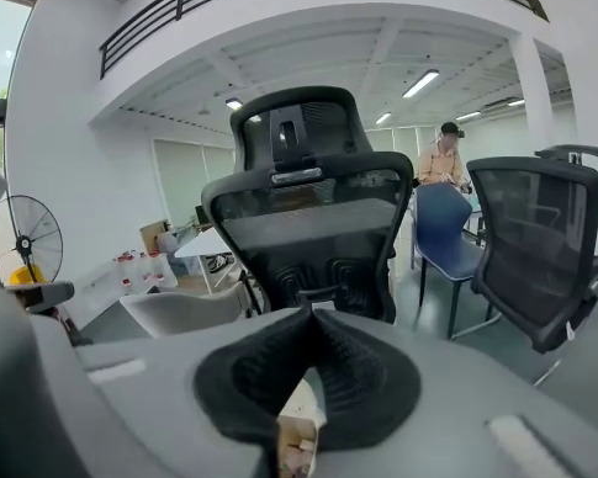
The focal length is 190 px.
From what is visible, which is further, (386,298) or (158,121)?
(158,121)

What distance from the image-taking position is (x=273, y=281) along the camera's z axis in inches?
23.63

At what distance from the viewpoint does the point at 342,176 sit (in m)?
0.365

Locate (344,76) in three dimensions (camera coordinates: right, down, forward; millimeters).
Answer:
(747, -2768, 2441)

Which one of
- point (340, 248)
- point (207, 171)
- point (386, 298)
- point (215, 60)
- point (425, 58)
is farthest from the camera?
point (207, 171)

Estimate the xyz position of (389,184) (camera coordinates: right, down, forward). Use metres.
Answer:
(0.203, -0.122, 0.380)

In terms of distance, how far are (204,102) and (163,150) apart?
1265 mm

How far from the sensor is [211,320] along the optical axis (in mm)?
608

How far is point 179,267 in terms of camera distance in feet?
9.291

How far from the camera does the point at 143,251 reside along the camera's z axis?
2.552 meters

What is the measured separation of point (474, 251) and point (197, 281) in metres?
3.005

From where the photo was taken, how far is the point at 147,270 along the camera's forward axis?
2.045m

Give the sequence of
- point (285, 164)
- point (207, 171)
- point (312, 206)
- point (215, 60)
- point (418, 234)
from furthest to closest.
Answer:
1. point (207, 171)
2. point (215, 60)
3. point (418, 234)
4. point (312, 206)
5. point (285, 164)

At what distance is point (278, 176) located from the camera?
1.144 feet

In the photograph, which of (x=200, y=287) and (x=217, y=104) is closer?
(x=200, y=287)

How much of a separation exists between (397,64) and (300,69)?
1.521 metres

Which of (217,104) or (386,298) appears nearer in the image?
(386,298)

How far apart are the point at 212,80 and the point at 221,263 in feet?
9.624

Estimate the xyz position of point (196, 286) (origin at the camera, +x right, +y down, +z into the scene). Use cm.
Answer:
(-136.1, 64.9, 234.0)

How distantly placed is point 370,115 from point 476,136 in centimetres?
304.1

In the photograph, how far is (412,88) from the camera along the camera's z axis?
236.2 cm

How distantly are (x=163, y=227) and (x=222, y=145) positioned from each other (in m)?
3.281

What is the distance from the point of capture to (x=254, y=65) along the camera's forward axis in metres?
1.919
